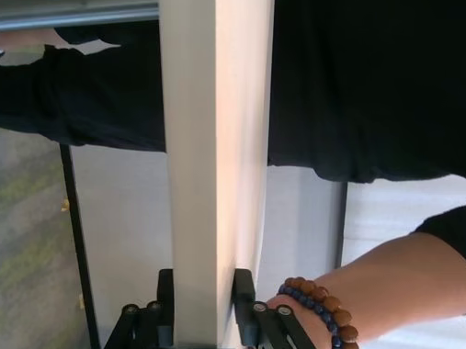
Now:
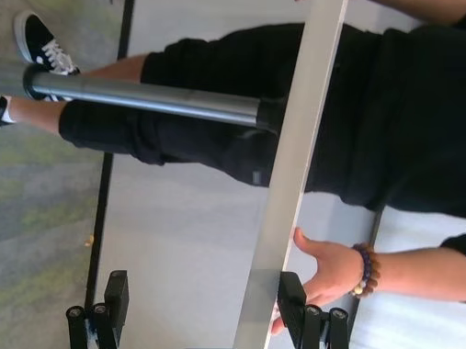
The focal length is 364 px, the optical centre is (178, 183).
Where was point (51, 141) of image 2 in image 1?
out of view
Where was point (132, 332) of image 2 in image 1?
[133, 282]
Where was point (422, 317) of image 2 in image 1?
[408, 197]
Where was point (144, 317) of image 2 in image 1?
[141, 265]
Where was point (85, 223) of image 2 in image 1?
[55, 188]
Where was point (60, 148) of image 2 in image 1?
hidden
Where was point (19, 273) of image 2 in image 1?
out of view
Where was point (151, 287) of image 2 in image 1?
[139, 235]
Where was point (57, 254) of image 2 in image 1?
[34, 227]
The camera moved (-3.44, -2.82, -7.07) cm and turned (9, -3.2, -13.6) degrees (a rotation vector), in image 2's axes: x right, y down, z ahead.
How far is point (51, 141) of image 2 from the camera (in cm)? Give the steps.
In image 1: out of view, so can't triangulate
Depth by eye ≈ 115.1 cm
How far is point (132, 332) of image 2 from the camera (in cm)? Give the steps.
In image 1: (133, 282)
Lens distortion: small
With the camera's turn undone = (133, 282) rotated by (-9, 3.2, 13.6) degrees = (121, 333)
Shift in x = 121 - 132 = -11 px
Pixels from centre = 121 - 178 = -57 px
Depth = (focal length · move right - pixels from centre · move ahead) / shift = (364 · (-3.44) - (-57) · (-7.07)) / (-11) = (-1252.16 - 402.99) / (-11) = -1655.15 / (-11) = 150.5 cm
